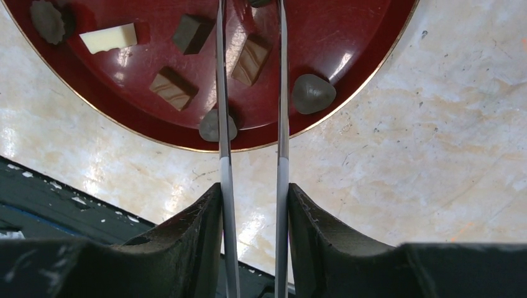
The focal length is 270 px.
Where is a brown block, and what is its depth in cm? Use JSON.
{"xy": [250, 59], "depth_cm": 20.7}
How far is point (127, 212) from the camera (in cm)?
31.6
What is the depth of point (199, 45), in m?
0.21
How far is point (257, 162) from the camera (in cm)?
26.9
